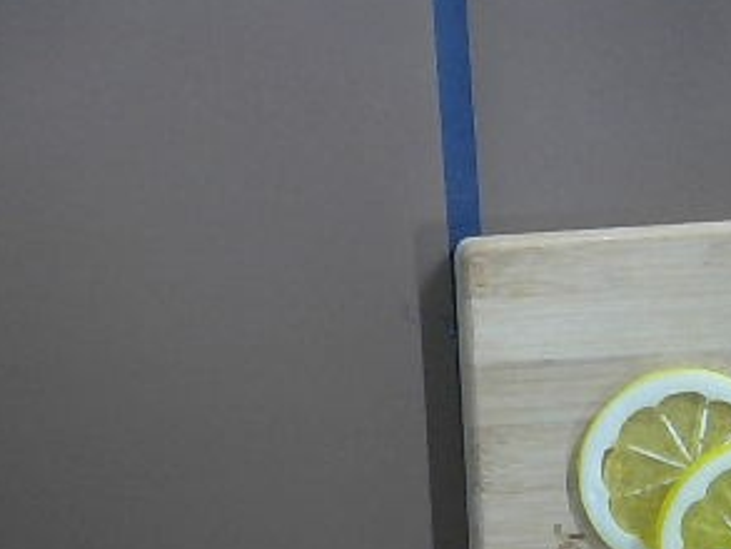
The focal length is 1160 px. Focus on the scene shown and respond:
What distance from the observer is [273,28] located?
13.94 inches

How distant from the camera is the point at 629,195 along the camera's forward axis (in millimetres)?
360

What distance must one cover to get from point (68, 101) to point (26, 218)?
39mm

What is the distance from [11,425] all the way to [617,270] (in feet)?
0.628

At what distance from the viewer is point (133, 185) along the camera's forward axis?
355 mm

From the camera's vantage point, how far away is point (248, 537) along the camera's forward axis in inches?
14.27

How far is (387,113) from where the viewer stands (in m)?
0.357

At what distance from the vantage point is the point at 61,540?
361mm

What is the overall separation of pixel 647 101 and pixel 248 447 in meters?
0.161

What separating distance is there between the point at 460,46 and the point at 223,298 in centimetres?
10.6

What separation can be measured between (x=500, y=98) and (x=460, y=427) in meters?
0.102

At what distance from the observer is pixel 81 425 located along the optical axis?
35.9 centimetres

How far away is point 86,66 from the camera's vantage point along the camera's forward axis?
35.3 cm

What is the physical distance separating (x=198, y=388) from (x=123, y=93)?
94 mm

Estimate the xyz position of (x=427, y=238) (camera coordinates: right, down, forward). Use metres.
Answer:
(0.019, -0.011, 0.359)

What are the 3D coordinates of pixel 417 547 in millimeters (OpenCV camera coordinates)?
(16, 85, 364)

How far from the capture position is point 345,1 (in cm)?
35.4

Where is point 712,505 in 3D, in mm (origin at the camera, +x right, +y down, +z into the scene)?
(99, 66, 344)
